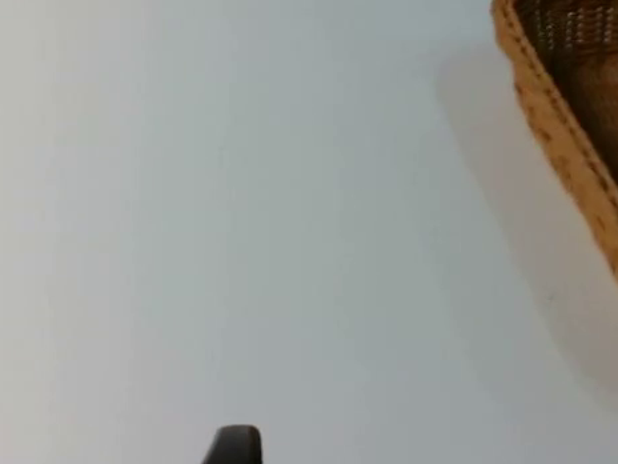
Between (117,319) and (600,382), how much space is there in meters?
0.266

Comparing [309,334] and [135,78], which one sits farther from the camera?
[135,78]

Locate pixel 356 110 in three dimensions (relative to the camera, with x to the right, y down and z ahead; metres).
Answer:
(0.033, -0.086, 0.579)

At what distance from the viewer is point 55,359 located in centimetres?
44.5

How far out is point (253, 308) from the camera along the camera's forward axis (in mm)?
469

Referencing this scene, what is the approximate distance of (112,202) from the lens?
0.521m

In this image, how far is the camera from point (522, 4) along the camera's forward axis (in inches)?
22.21

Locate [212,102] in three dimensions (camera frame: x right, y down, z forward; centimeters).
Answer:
(-6.9, -9.3, 58.4)

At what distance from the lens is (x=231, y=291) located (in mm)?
477

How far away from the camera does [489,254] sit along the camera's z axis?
0.497 metres

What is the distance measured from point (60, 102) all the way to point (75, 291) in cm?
17.1

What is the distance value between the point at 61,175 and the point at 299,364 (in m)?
0.212

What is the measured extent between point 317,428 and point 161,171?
21.0 centimetres

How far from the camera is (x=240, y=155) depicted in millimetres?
550

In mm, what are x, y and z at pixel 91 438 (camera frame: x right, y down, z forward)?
(-112, 106, 416)

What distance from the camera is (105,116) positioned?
0.572 meters

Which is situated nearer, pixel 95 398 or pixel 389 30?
pixel 95 398

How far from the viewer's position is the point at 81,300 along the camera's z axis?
0.471 metres

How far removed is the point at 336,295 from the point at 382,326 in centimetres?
3.3

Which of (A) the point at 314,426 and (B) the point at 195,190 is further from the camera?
(B) the point at 195,190

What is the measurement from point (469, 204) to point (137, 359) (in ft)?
0.746
